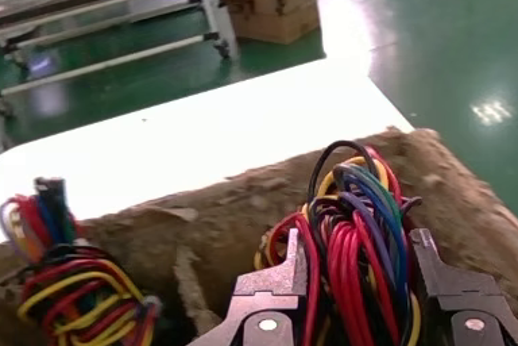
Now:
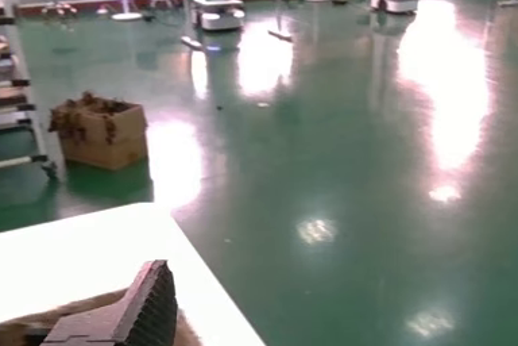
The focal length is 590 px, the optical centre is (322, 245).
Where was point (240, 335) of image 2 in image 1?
hidden
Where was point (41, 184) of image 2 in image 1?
[215, 64]
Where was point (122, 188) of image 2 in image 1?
[293, 63]
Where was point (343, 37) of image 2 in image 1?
out of view
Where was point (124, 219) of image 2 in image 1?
[306, 79]
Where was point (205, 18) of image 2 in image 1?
out of view
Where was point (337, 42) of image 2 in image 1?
out of view
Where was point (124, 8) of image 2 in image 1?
out of view
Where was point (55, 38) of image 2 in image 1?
out of view
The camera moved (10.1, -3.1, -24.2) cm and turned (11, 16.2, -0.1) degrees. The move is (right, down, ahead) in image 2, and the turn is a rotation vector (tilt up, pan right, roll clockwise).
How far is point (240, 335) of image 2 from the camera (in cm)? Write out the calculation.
Same point in image 1: hidden, so can't triangulate
Depth ≈ 85.4 cm
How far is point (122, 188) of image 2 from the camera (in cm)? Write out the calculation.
Same point in image 1: (293, 63)
Lens distortion: small
Without the rotation = (293, 63) rotated by (-11, -16.2, 0.1) degrees = (123, 176)
Shift in y = 176 − 188 = -12 px
Pixels from centre = 176 − 245 = -69 px
Depth = (focal length × move down − pixels from centre × move ahead) / shift = (590 × (-3.1) − (-69) × (-24.2)) / (-12) = (-1829 − 1669.8) / (-12) = -3498.8 / (-12) = 291.6 cm
